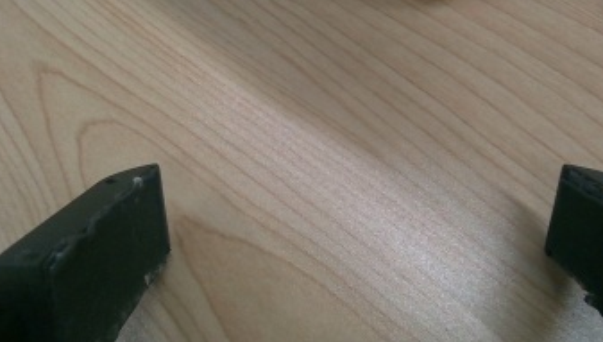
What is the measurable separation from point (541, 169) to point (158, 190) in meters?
0.10

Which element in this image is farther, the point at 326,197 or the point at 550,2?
the point at 550,2

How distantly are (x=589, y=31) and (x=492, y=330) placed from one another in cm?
10.3

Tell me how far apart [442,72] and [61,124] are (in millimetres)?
116

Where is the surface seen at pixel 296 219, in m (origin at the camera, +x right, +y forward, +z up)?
(-0.001, 0.102, -0.012)

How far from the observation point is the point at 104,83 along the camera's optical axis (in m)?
0.12

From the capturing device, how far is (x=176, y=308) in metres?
0.10

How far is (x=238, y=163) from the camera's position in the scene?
0.11m

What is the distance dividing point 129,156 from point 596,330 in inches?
4.95

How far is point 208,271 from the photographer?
0.10 m

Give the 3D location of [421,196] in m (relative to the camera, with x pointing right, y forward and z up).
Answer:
(0.032, 0.102, -0.007)

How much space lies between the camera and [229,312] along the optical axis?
0.09 meters

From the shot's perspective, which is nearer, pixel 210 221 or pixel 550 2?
pixel 210 221

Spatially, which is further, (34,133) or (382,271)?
(34,133)

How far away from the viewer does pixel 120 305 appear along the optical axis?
7.0 centimetres

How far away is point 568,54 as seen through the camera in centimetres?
11.8

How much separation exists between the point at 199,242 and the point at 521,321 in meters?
0.08

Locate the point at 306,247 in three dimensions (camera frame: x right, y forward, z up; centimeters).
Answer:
(0.1, 9.9, -1.9)

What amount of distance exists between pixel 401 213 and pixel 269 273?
1.45 inches

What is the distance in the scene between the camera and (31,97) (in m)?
0.12

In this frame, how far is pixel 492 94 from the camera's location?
0.11 m
